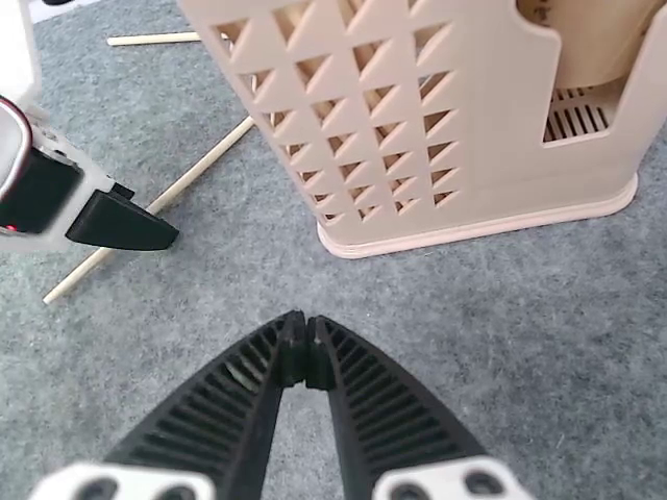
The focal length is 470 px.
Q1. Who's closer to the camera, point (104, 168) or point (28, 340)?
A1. point (28, 340)

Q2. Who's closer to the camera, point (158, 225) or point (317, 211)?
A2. point (317, 211)

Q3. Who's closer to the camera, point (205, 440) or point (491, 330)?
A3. point (205, 440)

